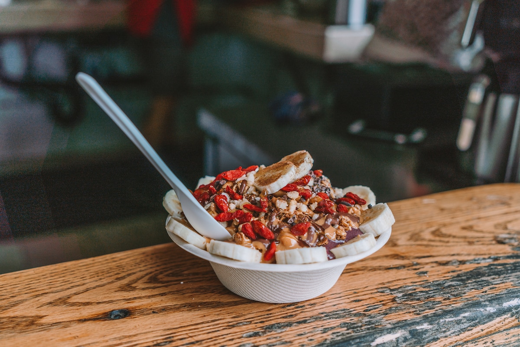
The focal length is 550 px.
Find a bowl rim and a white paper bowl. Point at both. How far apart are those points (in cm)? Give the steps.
Bowl rim: pixel (280, 266), depth: about 36.0 cm
White paper bowl: pixel (277, 275), depth: about 37.5 cm
Difference across the image: about 0.9 cm
Depth difference = 37.5 - 36.0 = 1.5 cm
Straight-line distance = sqrt(difference across the image^2 + depth difference^2) = sqrt(0.9^2 + 1.5^2) = 1.7 cm
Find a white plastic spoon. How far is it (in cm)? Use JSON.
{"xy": [154, 158], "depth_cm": 35.1}
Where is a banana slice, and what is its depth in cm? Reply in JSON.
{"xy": [234, 251], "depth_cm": 36.3}
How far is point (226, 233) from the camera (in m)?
0.388
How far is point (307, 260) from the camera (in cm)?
36.4
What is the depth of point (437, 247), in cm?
49.9
